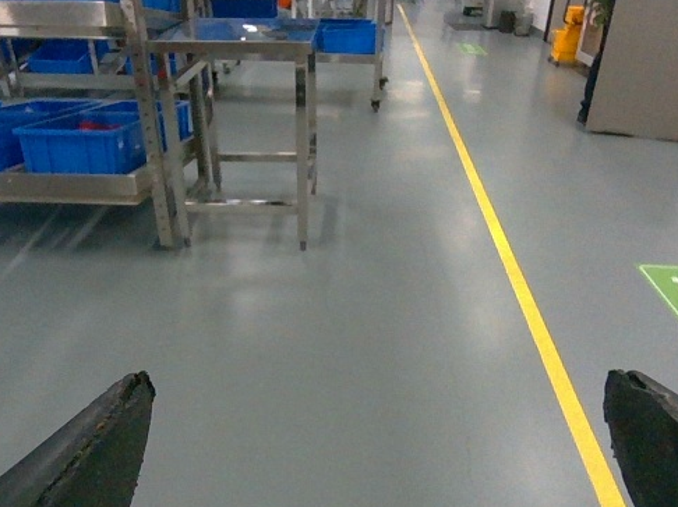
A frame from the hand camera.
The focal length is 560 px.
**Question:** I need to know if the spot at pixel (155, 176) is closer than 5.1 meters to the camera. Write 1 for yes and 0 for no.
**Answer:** 1

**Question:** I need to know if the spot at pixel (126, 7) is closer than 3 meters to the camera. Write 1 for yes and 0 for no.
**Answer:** 1

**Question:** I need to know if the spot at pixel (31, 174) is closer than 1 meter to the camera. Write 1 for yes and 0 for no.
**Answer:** 0

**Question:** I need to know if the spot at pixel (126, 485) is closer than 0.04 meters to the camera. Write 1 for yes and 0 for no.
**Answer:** 0

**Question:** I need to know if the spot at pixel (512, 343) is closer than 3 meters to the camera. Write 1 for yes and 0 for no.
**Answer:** 1

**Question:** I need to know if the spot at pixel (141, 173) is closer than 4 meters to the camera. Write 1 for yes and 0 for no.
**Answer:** 1

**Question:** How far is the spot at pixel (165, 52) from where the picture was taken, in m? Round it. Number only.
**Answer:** 1.8

